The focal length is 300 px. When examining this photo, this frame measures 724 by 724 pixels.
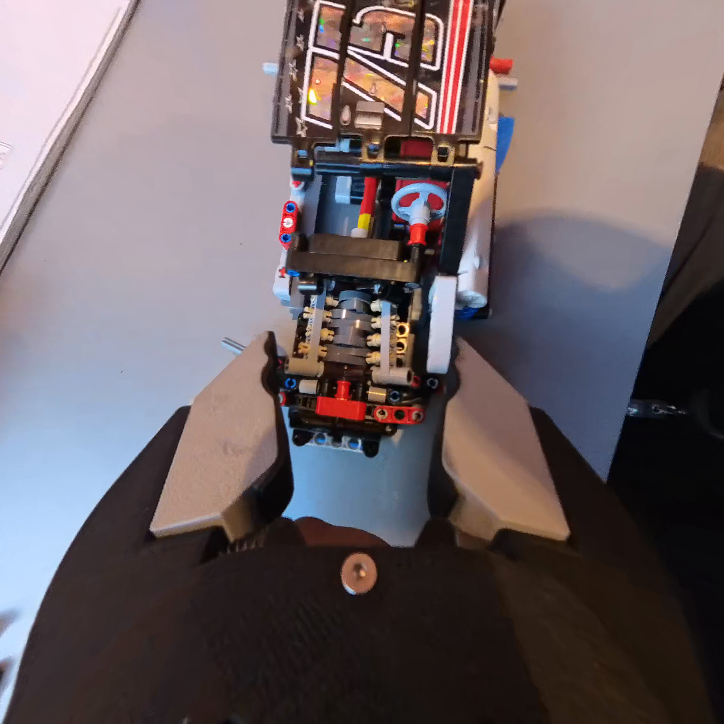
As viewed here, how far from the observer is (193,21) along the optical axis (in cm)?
18.9

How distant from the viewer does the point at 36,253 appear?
180 millimetres

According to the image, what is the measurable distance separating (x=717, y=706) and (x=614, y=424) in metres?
0.181

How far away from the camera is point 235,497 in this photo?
6.5 cm

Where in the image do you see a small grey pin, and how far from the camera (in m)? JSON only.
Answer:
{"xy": [231, 347], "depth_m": 0.169}

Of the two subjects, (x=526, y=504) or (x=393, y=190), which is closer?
(x=526, y=504)

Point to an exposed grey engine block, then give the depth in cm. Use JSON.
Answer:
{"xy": [350, 333], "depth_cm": 13.4}

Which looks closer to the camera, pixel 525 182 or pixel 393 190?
pixel 393 190

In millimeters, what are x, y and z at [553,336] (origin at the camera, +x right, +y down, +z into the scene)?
(103, -14, 164)

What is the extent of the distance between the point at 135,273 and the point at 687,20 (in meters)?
0.350

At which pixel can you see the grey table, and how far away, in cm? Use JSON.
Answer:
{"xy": [137, 274], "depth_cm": 17.6}

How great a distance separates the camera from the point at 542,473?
7.0 cm

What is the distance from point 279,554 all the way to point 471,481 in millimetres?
43

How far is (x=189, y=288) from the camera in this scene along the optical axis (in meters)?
0.175

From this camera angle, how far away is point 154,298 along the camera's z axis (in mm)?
175

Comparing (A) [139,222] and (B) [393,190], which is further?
(A) [139,222]

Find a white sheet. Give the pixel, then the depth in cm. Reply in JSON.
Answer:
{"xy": [43, 78], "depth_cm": 18.6}

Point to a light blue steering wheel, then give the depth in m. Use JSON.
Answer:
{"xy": [418, 203], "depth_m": 0.119}

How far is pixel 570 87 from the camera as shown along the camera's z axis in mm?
174

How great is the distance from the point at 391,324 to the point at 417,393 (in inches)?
1.32

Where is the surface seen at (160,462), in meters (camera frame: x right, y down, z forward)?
(-0.048, 0.024, 0.072)

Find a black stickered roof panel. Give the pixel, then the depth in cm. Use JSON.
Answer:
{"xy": [380, 66], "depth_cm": 10.5}

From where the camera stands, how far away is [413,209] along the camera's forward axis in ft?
0.395
